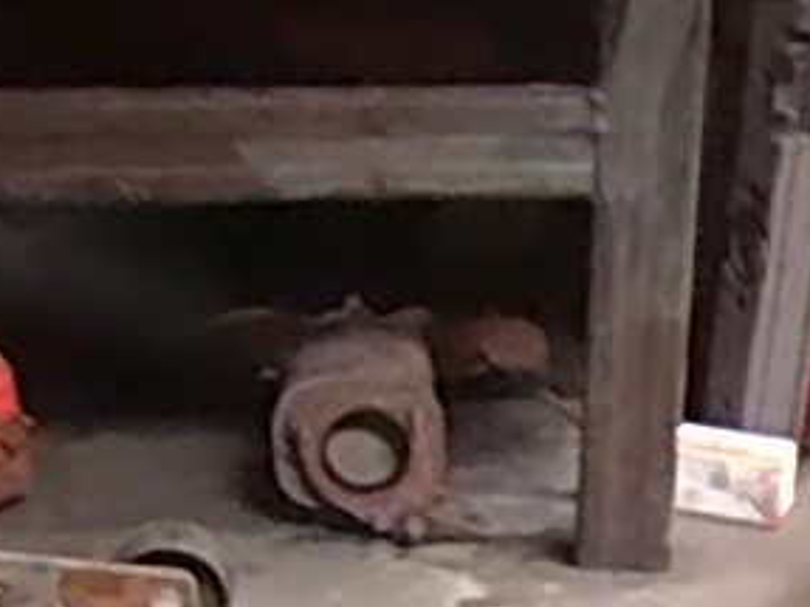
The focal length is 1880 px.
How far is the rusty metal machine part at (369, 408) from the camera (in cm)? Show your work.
Opposite edges: (357, 308), (358, 526)
True span ≈ 17.3 cm
Apparent span = √((358 − 357)² + (526 − 308)²) = 218 px
Depth = focal length × true span / apparent span = 1880 × 17.3 / 218 = 149.2 cm
